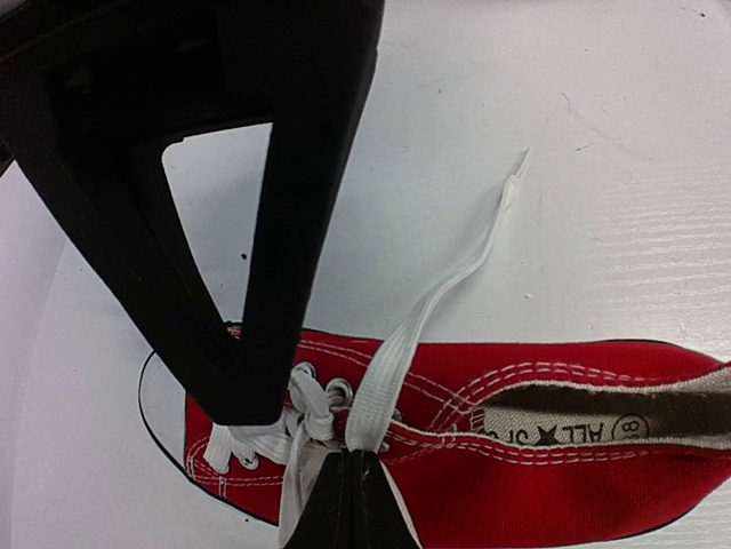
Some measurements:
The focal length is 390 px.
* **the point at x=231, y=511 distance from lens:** 16.8 cm
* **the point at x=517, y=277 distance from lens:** 15.1 cm
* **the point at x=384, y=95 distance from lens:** 23.0 cm
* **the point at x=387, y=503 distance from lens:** 6.7 cm
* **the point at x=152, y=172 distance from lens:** 7.5 cm
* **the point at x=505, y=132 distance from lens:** 17.9 cm
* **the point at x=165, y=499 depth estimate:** 19.0 cm
